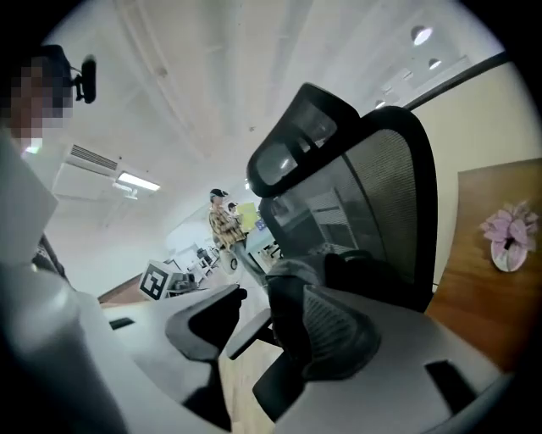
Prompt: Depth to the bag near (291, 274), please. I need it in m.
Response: Looks like 0.218 m.

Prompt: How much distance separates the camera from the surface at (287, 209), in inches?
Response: I'd say 17.2 in.

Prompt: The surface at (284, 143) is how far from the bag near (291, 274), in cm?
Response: Somewhere around 32.0 cm.

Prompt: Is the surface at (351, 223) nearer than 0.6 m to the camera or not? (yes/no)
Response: yes

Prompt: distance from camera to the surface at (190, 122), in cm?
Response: Close to 197.0 cm.

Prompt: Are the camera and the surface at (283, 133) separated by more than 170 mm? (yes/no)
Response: yes

